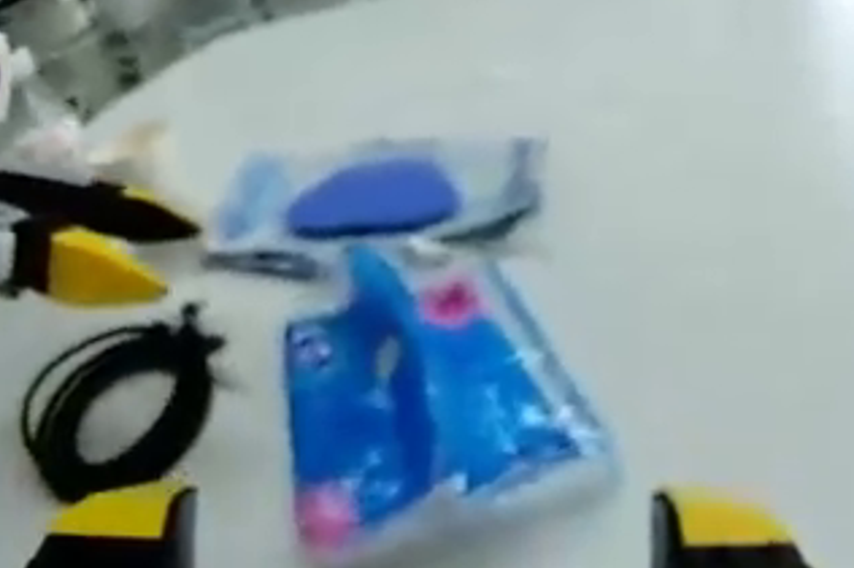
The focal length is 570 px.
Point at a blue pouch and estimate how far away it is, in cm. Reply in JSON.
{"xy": [436, 415], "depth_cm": 17.8}
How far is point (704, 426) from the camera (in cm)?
17.6
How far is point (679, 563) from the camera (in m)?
0.072
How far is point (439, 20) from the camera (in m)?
0.776
